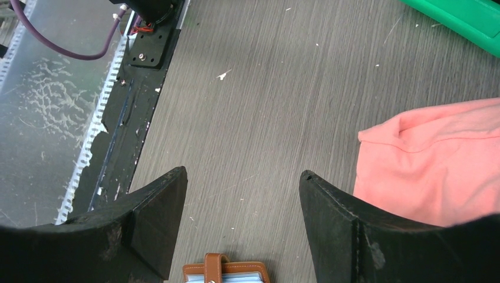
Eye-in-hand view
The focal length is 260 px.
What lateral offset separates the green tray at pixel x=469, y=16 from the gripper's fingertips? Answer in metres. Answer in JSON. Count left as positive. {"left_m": -0.198}
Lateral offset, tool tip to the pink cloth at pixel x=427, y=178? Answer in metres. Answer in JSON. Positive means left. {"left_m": -0.151}
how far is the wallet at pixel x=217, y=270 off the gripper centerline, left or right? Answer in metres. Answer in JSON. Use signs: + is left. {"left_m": 0.027}
